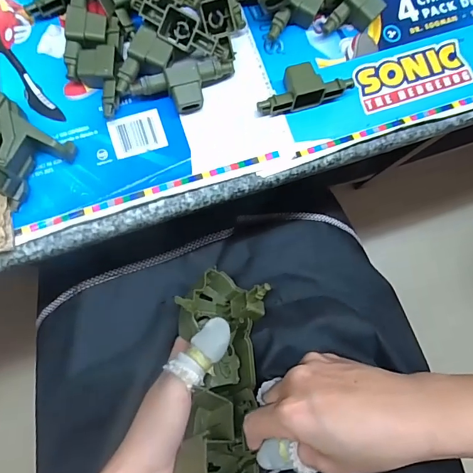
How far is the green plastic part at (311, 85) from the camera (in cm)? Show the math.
Endpoints: (257, 107), (353, 80)
True span ≈ 6.8 cm
Span in pixels = √((353 - 257)² + (107 - 80)²) = 100 px
Focal length ≈ 400 px
Distance from the camera = focal length × true span / span in pixels = 400 × 6.8 / 100 = 27.2 cm
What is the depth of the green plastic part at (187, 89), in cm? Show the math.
Endpoints: (132, 95), (217, 60)
True span ≈ 6.1 cm
Span in pixels = √((217 - 132)² + (95 - 60)²) = 92 px
Distance from the camera = focal length × true span / span in pixels = 400 × 6.1 / 92 = 26.5 cm
